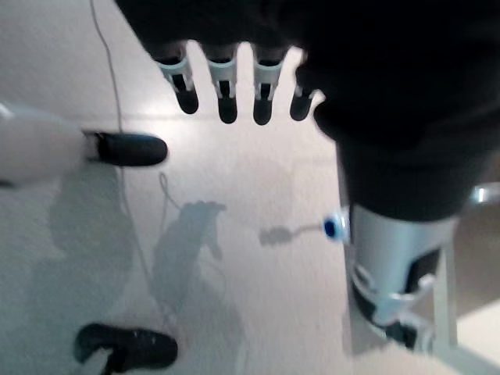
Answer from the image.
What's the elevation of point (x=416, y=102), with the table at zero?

48.9 centimetres

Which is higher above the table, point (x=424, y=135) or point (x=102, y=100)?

point (x=424, y=135)

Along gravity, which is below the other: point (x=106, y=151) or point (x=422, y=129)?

point (x=106, y=151)

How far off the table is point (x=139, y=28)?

46.0 centimetres

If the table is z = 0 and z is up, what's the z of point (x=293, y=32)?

49.1 centimetres

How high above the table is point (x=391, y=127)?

47.7 centimetres

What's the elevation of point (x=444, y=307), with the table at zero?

17.9 centimetres

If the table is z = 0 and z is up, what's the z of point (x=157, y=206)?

0.0 centimetres

